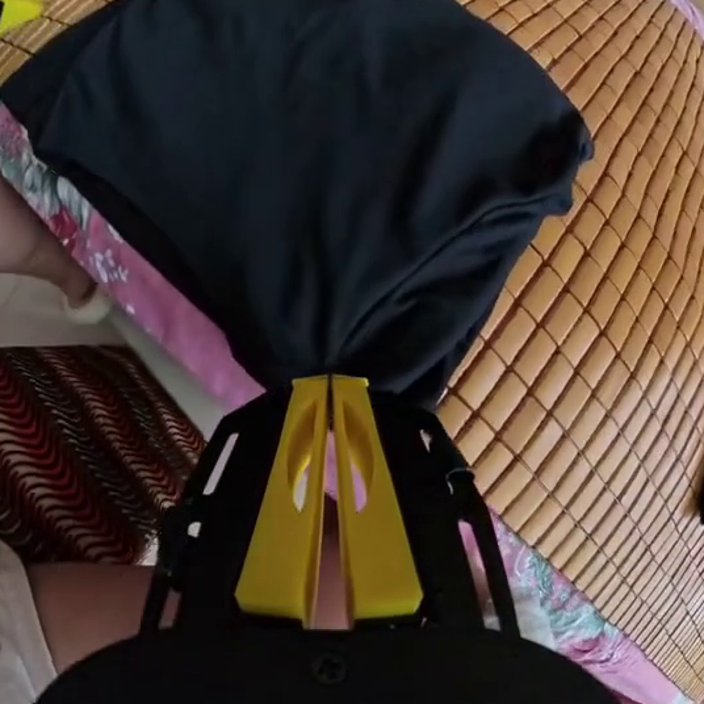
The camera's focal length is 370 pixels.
> Say the depth of the spot at (x=568, y=461).
A: 0.423 metres
B: 0.226 metres
B
> Tell me the distance between the camera and the spot at (x=305, y=202).
A: 0.195 metres
B: 0.104 metres
A
> I want to know how far the spot at (x=474, y=72) is from the camera.
A: 0.202 metres
B: 0.286 metres
A
